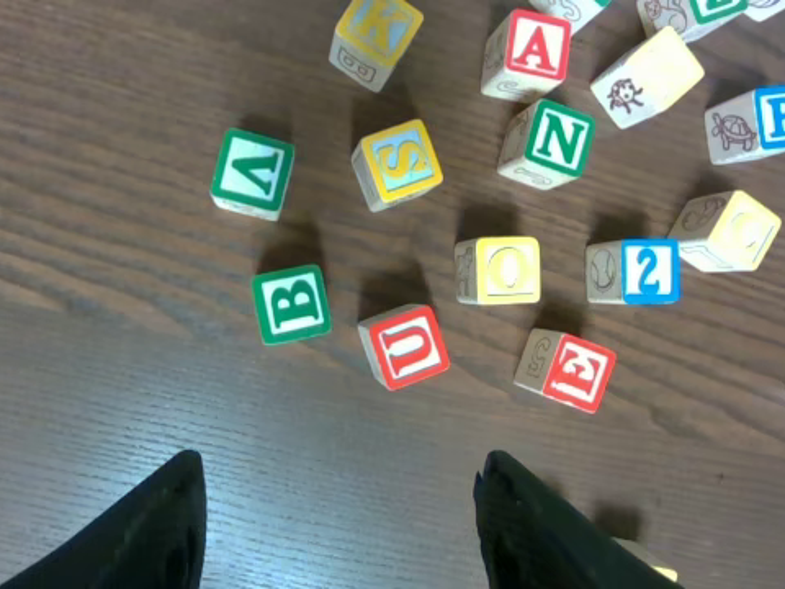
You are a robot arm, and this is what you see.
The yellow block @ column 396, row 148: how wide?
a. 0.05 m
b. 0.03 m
b
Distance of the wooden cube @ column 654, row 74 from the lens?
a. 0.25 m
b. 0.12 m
a
